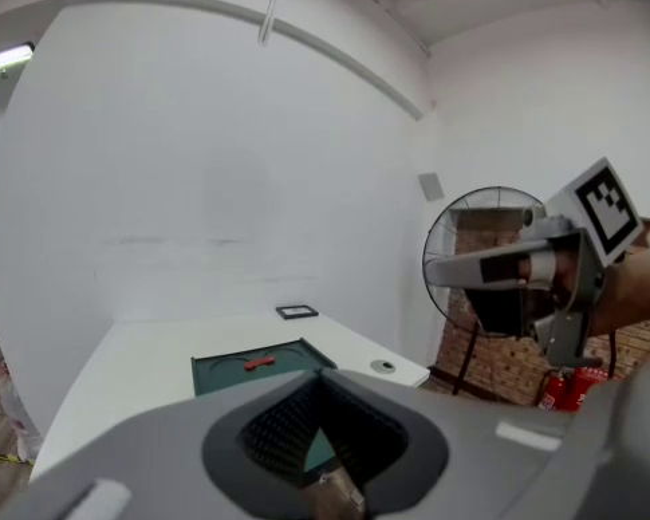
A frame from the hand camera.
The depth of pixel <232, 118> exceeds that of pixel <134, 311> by 5 inches.
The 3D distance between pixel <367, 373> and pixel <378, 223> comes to 34 inches.
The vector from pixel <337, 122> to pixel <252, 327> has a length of 39 inches.
